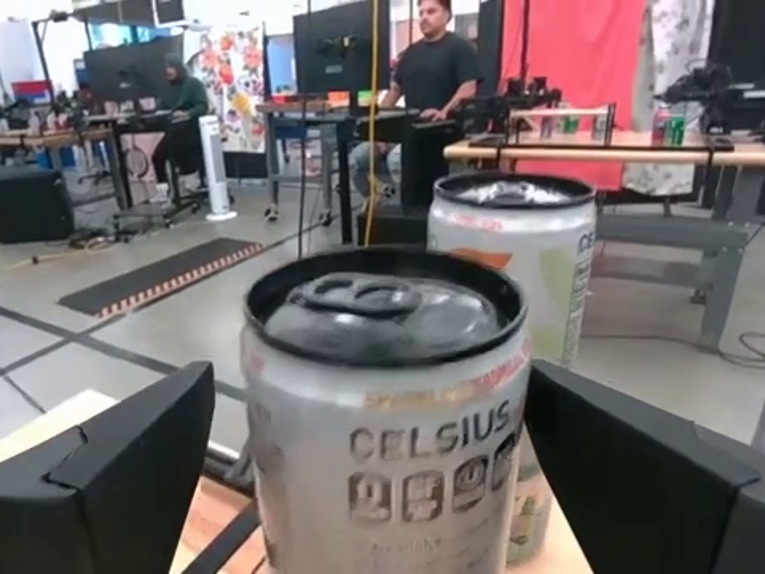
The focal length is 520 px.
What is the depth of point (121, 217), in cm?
445.9
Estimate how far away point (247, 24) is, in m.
5.154
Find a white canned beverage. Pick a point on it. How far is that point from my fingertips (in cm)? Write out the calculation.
Where the fingertips would meet: at (373, 378), depth ≈ 10.9 cm
White canned beverage: at (386, 353), depth ≈ 8.0 cm
Forward = object depth − fingertip depth = 8.0 − 10.9 = -2.9 cm
Right of the fingertips ≈ -0.1 cm
Down from the fingertips ≈ -0.9 cm
Total distance = √(forward² + right² + down²) = √((-2.9)² + (-0.1)² + (-0.9)²) = 3.0 cm
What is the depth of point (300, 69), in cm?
289.0
